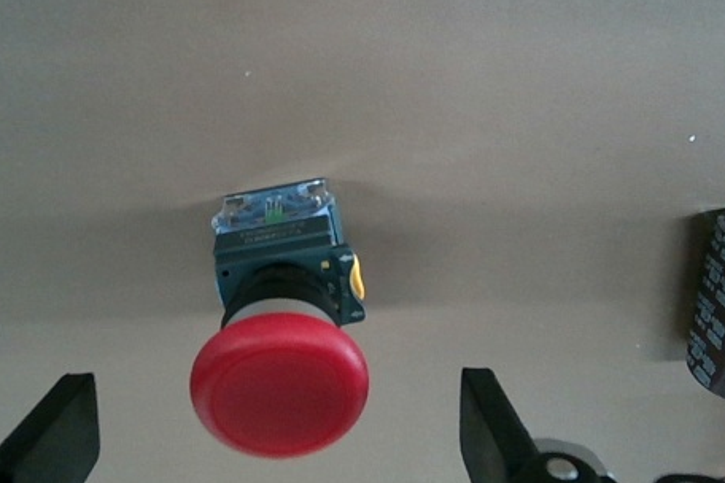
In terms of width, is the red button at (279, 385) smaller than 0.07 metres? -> Yes.
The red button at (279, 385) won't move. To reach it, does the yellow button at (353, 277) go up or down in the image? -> Down.
